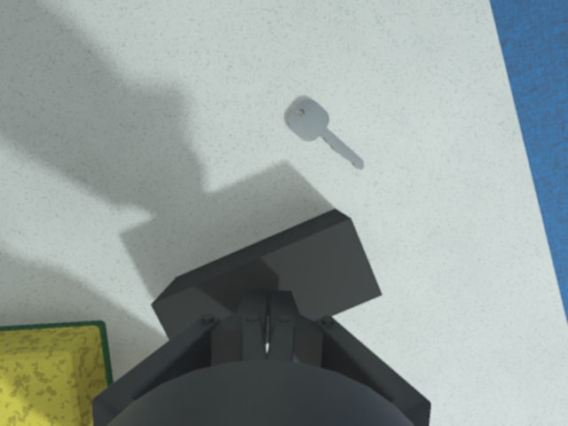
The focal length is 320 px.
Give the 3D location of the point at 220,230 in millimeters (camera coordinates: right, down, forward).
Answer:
(-37, 10, 185)

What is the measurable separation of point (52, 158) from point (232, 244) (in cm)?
11.1

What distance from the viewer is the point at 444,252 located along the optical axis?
191 millimetres

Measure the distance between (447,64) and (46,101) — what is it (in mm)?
222

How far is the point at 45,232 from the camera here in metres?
0.183

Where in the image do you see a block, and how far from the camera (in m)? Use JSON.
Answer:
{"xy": [278, 262], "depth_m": 0.148}

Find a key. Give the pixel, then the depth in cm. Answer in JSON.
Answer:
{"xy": [318, 128], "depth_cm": 17.6}

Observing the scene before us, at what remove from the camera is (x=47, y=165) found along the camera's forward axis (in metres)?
0.178

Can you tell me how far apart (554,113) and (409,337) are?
0.978m

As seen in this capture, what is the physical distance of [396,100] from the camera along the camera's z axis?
178mm

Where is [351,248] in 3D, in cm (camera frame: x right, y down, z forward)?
(3.1, 1.6, 14.8)

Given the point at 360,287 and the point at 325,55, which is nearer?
the point at 360,287

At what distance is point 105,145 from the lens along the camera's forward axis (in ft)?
0.581

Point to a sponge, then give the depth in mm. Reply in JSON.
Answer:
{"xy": [52, 373], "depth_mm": 156}

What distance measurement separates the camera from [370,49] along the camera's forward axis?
17.4 centimetres

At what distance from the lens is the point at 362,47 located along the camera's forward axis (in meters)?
0.174

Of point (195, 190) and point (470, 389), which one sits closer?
point (195, 190)

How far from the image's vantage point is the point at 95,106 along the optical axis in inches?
6.86

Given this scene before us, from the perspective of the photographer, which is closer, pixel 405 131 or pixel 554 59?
pixel 405 131

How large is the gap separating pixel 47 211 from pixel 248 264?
12.5cm
